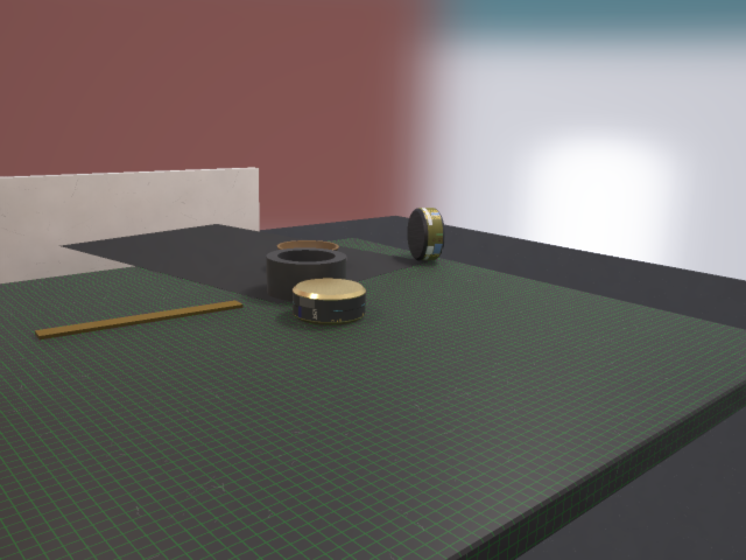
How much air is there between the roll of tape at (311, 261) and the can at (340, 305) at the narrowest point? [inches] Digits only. 0.7
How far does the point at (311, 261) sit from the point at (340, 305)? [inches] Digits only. 4.7
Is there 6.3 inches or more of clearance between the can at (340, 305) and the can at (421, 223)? Yes
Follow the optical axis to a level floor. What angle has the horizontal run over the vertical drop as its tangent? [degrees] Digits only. 76
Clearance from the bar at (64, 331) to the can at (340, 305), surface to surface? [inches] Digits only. 2.5
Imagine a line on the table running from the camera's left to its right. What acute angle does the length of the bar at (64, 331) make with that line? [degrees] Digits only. 36
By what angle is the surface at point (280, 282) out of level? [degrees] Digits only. 90
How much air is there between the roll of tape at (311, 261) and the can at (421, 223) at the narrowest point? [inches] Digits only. 7.5
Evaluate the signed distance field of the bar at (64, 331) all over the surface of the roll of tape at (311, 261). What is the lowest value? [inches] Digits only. 2.1
